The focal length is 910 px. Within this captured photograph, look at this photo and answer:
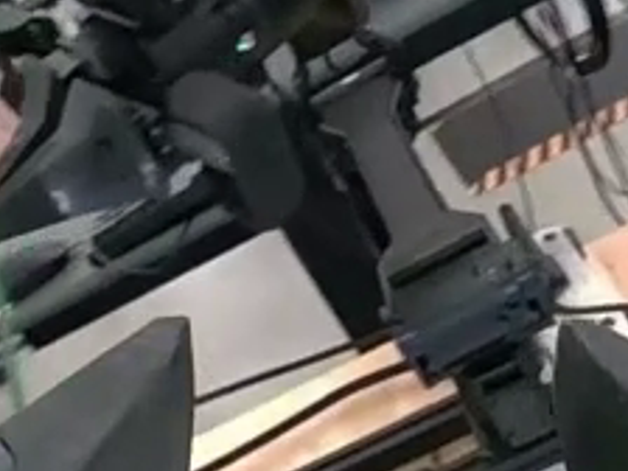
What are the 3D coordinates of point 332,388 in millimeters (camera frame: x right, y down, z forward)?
(13, 113, 678)

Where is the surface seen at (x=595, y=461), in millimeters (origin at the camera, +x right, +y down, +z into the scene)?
(29, 23, 93)

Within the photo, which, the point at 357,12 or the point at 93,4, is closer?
the point at 93,4

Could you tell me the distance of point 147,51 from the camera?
1.190ft

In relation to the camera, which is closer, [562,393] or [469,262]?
[562,393]

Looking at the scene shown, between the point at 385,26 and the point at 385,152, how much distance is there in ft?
0.973

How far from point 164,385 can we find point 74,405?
1.1 cm

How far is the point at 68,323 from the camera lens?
36.90 inches

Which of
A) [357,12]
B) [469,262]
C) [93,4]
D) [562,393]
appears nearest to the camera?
[562,393]

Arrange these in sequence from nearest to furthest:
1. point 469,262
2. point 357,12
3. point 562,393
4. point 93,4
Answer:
1. point 562,393
2. point 93,4
3. point 357,12
4. point 469,262

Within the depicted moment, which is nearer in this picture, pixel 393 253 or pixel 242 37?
pixel 242 37

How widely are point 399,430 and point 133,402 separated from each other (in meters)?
0.535

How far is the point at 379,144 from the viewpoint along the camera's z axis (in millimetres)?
584

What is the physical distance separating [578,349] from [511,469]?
46.3cm

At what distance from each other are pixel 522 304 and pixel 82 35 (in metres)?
0.265

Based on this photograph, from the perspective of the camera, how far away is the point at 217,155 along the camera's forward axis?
1.109ft

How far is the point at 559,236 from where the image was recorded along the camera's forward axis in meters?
0.666

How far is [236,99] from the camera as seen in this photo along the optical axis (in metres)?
0.327

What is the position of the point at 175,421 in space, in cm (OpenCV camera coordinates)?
(-1.4, 1.9, 9.4)

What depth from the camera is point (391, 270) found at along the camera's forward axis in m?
0.502

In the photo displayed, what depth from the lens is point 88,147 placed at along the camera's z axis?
1.178 feet

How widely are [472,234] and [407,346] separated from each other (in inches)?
2.78

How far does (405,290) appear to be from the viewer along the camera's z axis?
500mm
